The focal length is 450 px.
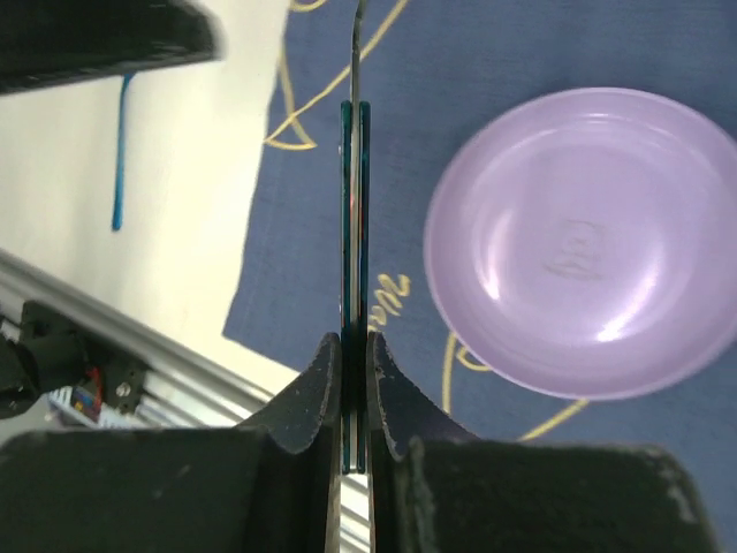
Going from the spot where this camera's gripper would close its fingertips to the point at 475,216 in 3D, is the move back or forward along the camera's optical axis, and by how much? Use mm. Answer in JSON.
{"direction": "forward", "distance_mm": 177}

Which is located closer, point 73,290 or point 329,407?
point 329,407

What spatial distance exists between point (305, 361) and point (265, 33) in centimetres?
28.7

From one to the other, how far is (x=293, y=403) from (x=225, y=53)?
1.330 ft

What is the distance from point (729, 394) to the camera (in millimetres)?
286

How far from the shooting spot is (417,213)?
1.145ft

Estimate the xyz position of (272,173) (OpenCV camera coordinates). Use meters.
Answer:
(-0.084, -0.094, 0.396)

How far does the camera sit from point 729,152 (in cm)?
25.9

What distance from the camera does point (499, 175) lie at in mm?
316

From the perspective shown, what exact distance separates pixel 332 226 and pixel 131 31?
0.256m

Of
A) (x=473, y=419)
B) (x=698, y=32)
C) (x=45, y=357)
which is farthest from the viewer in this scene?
(x=45, y=357)

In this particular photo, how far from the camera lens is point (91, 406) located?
0.525 m

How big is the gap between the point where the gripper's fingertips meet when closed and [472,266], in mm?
204

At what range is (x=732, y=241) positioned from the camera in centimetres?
26.4

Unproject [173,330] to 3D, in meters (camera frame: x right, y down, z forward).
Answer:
(-0.203, 0.052, 0.467)

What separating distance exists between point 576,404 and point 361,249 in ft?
0.883

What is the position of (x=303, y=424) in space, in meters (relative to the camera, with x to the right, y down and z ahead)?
(-0.011, 0.025, 0.077)

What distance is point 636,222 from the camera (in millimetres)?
292

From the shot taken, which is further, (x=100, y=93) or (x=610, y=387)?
(x=100, y=93)

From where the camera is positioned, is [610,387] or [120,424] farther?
[120,424]

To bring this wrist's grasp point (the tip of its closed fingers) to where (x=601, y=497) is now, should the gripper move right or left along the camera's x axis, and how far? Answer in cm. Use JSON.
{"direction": "right", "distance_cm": 2.0}

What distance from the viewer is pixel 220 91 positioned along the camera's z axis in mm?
410

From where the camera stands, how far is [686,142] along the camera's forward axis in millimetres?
269

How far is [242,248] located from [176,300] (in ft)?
0.333

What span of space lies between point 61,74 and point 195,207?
326 millimetres

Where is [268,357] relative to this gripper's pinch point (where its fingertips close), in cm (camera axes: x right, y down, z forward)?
(-8.9, 5.2, 27.1)

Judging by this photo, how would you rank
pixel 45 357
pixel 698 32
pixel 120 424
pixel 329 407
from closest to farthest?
1. pixel 329 407
2. pixel 698 32
3. pixel 45 357
4. pixel 120 424
